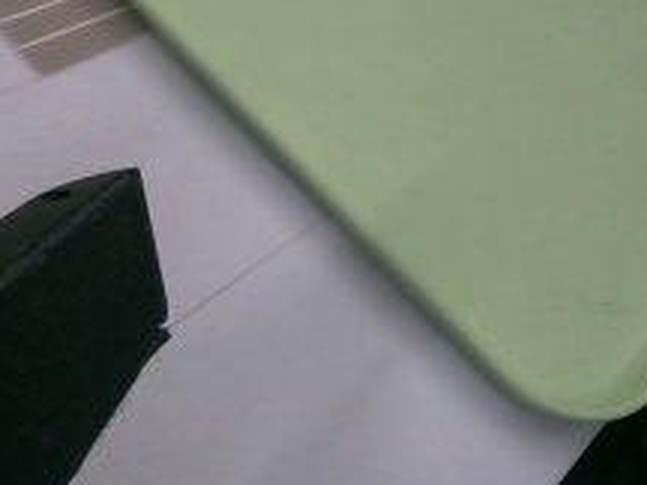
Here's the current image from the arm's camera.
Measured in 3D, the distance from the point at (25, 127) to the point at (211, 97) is 5.5 centimetres.
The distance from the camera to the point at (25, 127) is 21.3 centimetres.
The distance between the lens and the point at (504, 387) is 18.7 centimetres.
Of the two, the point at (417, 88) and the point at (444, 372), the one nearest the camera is the point at (444, 372).
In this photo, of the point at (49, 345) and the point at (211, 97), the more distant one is the point at (211, 97).
